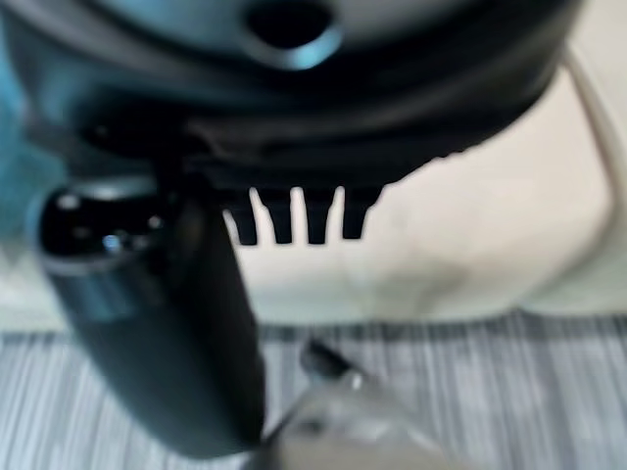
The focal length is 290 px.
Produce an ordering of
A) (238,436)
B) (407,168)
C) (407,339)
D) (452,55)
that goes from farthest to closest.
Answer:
(407,339)
(238,436)
(407,168)
(452,55)

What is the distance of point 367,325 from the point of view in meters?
0.657

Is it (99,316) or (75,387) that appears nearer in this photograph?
(99,316)

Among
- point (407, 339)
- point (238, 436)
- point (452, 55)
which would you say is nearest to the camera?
point (452, 55)

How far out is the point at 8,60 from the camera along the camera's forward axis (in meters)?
0.046

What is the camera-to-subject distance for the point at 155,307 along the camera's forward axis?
6.4cm

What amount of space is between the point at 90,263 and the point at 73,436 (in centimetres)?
91.5

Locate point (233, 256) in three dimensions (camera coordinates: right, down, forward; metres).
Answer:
(-0.022, 0.003, 0.082)

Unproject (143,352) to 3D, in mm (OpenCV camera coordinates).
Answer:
(-39, 25, 68)

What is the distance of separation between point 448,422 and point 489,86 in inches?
27.20

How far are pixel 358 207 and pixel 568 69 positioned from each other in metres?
0.234

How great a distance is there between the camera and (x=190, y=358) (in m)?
0.074

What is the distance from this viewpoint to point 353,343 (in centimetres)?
65.8

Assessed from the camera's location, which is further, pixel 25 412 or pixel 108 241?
pixel 25 412

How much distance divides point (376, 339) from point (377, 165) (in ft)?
2.084

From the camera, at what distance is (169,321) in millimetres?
67

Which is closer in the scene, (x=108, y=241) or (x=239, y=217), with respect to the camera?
(x=108, y=241)

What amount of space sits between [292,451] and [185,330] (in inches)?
3.14

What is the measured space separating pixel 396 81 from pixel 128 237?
60mm

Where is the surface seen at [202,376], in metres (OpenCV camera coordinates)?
(-0.029, 0.035, 0.079)

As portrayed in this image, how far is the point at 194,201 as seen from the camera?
6.5 cm

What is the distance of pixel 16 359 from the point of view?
0.777 meters

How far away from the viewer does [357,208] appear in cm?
11.5
